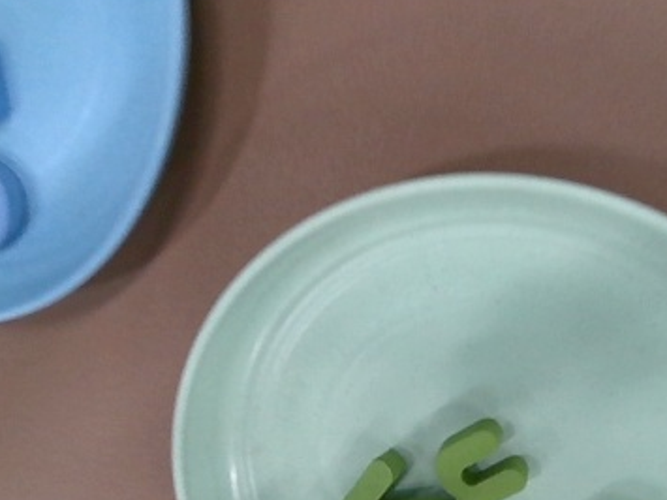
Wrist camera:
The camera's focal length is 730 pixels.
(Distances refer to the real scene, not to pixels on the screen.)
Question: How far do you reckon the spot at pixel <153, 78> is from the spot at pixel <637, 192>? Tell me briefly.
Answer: About 13.7 centimeters, straight-line.

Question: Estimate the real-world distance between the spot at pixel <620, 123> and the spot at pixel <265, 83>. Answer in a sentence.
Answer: That's roughly 10.2 centimeters.

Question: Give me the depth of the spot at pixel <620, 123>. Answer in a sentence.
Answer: I'd estimate 18.7 centimeters.

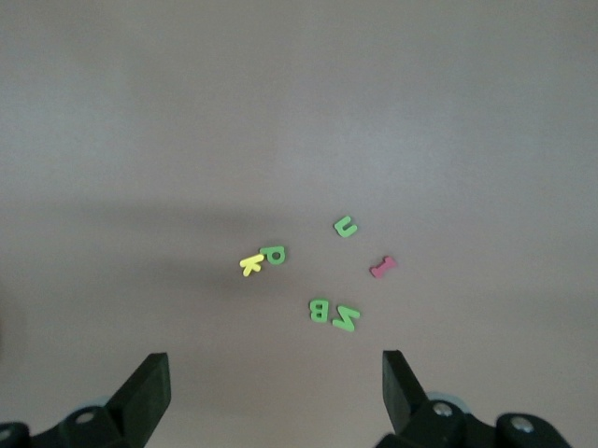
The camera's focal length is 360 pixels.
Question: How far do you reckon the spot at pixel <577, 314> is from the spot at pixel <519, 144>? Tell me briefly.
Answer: About 24.7 centimeters, straight-line.

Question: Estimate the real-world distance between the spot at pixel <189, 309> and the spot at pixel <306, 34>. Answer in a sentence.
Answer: That's roughly 39.4 centimeters.

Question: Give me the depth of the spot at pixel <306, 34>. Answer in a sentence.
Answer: I'd estimate 45.1 centimeters.

